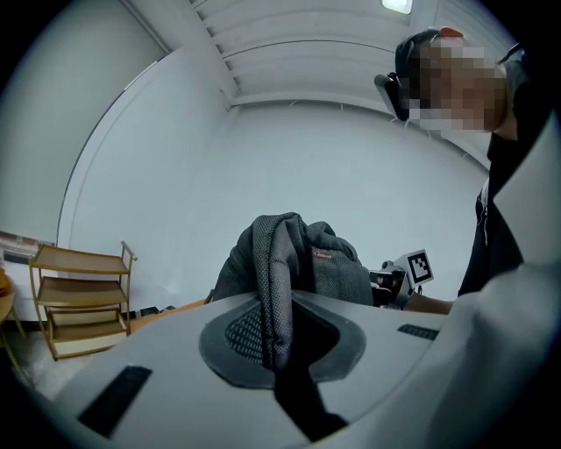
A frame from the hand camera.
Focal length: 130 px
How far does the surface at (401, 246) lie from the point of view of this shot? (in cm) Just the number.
74.2
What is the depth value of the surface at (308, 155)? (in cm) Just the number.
100.8
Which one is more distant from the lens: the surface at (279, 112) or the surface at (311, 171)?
surface at (279, 112)
